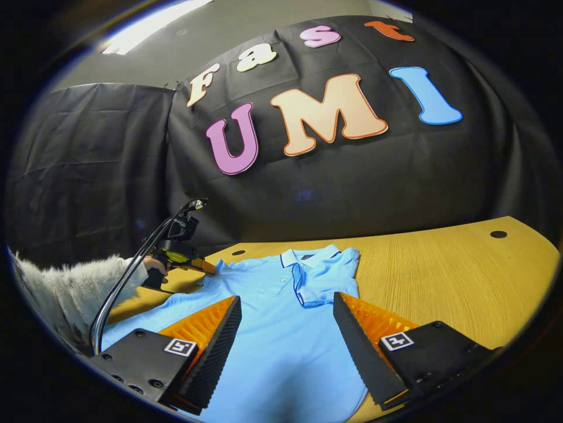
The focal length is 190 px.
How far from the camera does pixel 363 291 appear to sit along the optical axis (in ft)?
0.893

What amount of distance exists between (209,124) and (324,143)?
1.851ft

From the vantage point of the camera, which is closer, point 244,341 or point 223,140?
point 244,341

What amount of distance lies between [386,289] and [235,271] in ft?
1.243

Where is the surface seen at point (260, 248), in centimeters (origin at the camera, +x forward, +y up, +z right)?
(70.5, -16.0, -8.3)

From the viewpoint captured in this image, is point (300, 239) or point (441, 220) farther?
point (300, 239)

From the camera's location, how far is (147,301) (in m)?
0.329

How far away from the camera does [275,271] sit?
434mm

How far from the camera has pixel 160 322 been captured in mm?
241

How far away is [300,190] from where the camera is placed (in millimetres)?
641

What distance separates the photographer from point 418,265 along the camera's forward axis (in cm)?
28.9

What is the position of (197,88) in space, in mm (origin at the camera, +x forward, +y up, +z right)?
(764, 806, -488)

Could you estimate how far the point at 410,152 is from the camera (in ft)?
1.428

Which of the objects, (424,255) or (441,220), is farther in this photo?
(441,220)

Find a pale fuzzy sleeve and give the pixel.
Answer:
[68, 284]

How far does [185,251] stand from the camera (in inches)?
15.07

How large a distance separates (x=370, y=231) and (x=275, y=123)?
54.5cm

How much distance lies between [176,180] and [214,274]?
73.1 centimetres
